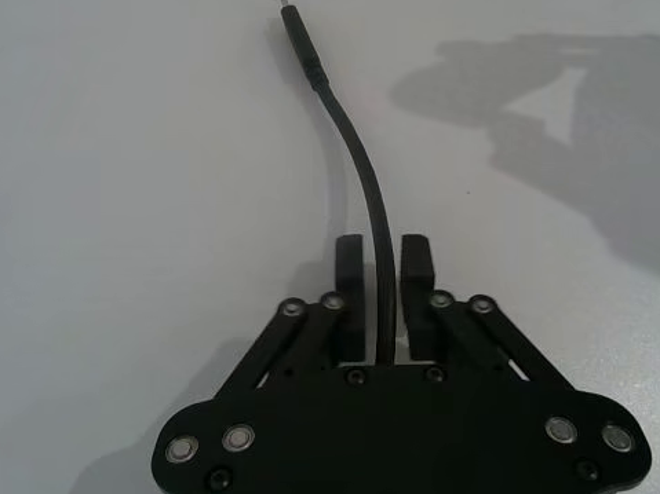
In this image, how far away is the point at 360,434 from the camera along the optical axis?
3.92 inches

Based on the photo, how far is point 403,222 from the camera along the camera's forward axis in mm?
192

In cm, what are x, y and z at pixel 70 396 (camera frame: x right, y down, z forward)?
(-8.1, 4.7, 17.7)

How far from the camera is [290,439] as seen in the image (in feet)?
0.327

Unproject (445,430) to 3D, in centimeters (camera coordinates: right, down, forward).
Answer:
(2.1, 3.3, 9.8)

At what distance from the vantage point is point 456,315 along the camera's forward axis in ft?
0.466

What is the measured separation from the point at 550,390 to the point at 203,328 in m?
0.113

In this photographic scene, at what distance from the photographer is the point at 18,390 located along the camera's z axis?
17.9 cm

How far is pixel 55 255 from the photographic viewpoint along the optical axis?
19.2 centimetres

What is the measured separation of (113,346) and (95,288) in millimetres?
21

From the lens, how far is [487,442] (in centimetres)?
9.5

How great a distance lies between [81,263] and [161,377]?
0.164 feet

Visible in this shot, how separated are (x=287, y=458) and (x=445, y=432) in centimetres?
2.8

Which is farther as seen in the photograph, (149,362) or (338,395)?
(149,362)

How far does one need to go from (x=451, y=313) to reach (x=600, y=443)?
0.056 metres

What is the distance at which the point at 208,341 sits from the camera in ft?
0.587

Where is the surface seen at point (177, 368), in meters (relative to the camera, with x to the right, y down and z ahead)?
(-0.048, 0.038, 0.177)

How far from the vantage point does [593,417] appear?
0.097 metres

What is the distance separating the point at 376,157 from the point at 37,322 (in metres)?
0.128
